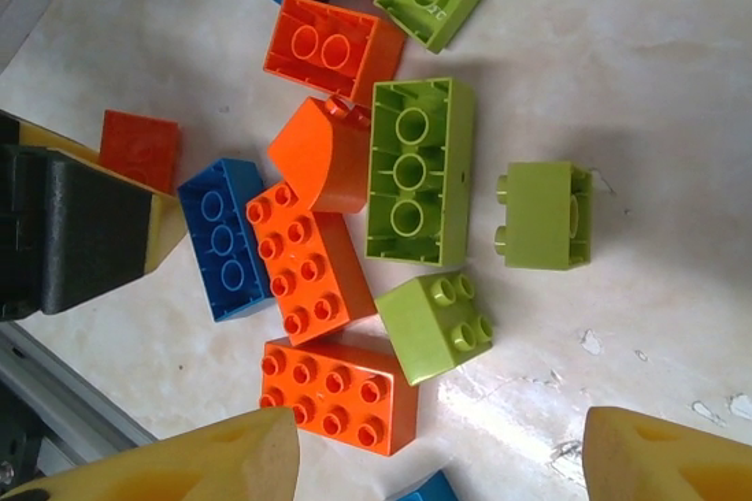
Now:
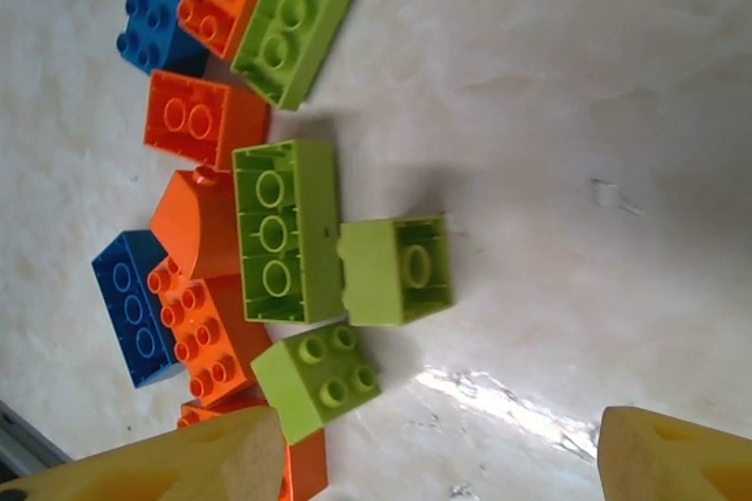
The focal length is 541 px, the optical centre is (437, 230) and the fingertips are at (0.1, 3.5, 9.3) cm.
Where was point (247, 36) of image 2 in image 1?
out of view
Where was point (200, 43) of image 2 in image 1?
out of view
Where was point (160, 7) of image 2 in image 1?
out of view
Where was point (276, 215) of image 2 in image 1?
[415, 153]
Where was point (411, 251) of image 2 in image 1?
[574, 200]
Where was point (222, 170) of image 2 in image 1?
[356, 103]
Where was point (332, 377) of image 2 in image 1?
[461, 321]
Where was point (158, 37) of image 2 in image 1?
out of view
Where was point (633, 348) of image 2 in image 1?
out of view
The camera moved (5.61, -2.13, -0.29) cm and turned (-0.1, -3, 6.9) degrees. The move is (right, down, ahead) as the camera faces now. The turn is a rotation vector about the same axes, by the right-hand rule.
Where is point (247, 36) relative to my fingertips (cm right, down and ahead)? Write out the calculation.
Same point in image 1: out of view, so can't triangulate
Estimated depth ~ 20.2 cm
Right of the camera = (x - centre x) * depth / focal length = (247 - 437) * 20.2 / 541 = -7.1 cm
Down from the camera = (y - centre y) * depth / focal length = (36 - 230) * 20.2 / 541 = -7.2 cm
From the fingertips = (right, down, depth) - fingertips = (-7.1, -7.2, 20.2) - (0.1, 3.5, 9.3) = (-7.2, -10.7, 10.9) cm
Would closing now pinch that exact spot? no
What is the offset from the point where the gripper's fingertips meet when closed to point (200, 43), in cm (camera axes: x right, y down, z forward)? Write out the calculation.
Same point in image 1: out of view, so can't triangulate
Estimated depth ~ 22.7 cm
Right of the camera ~ -10.0 cm
Down from the camera ~ -8.0 cm
From the fingertips = (right, down, depth) - fingertips = (-10.0, -8.0, 22.7) - (0.1, 3.5, 9.3) = (-10.1, -11.5, 13.4) cm
Would closing now pinch that exact spot? no
